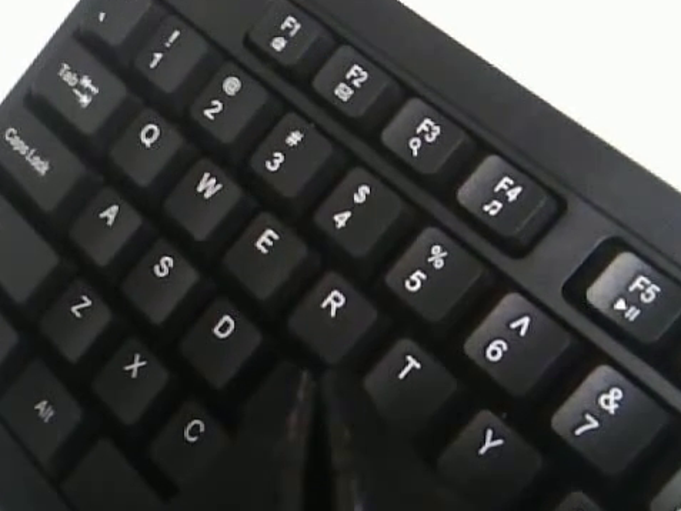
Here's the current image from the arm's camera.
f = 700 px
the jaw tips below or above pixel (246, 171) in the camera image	below
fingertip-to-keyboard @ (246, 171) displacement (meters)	left 0.014, then up 0.038, then forward 0.047
